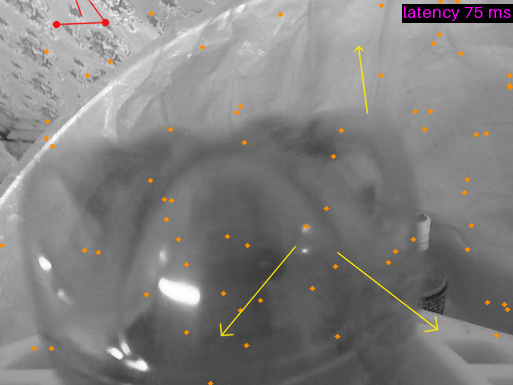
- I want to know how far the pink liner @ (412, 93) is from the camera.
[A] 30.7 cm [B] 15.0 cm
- B
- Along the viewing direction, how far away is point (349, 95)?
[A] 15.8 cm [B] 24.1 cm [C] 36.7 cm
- A
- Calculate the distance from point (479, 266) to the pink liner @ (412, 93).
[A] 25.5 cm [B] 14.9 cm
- B
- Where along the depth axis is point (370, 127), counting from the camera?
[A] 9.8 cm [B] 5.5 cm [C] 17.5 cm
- C
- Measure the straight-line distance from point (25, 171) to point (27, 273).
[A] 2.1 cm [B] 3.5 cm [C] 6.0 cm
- B
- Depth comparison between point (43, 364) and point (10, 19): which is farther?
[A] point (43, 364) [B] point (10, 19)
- B
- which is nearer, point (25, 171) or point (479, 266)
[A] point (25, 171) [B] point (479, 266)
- A
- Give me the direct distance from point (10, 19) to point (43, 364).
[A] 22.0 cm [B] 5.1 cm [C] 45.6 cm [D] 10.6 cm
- C
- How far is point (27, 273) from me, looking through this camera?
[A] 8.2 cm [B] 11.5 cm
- B
